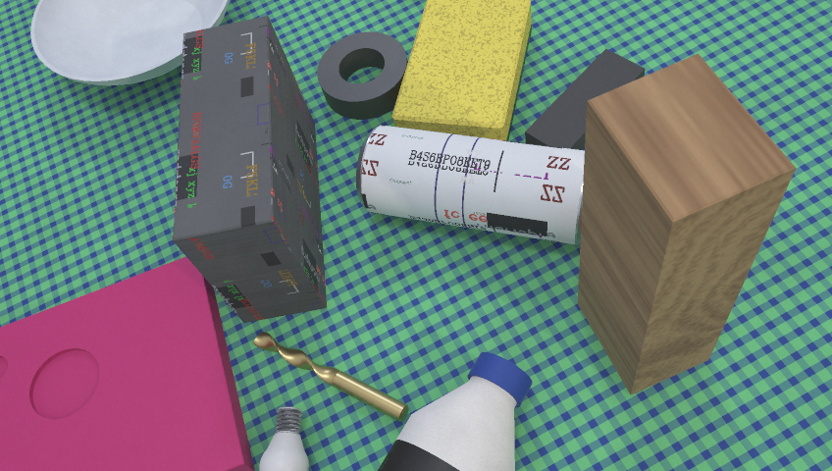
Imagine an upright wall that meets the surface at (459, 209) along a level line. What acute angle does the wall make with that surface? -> 20 degrees
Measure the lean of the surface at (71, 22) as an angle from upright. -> 46 degrees
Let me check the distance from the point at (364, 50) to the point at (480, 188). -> 16.6 centimeters
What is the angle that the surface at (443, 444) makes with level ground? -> 3 degrees
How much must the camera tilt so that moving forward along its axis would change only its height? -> 32 degrees
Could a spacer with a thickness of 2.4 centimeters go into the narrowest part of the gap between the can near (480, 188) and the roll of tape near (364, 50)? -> Yes
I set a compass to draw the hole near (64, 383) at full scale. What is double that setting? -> 4.2 centimeters
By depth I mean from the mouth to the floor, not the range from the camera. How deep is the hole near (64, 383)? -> 0.3 centimeters
